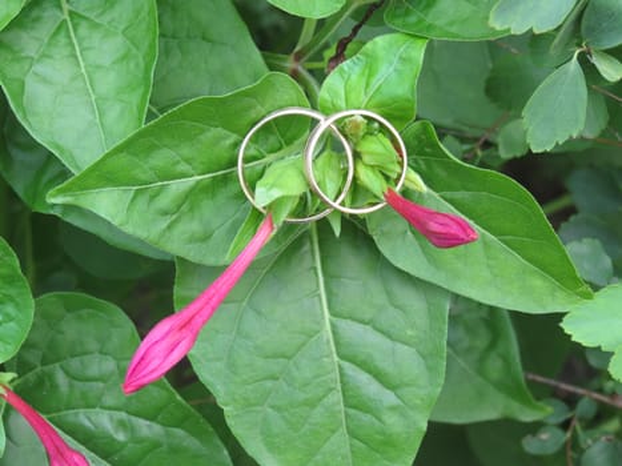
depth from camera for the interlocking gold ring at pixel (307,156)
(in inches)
around 10.6in
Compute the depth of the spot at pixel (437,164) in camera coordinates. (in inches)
around 11.5in
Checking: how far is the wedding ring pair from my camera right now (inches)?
around 10.7in
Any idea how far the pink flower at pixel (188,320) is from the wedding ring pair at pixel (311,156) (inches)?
around 1.6in
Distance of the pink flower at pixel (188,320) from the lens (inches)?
around 10.1in
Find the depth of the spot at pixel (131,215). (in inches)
around 10.7in
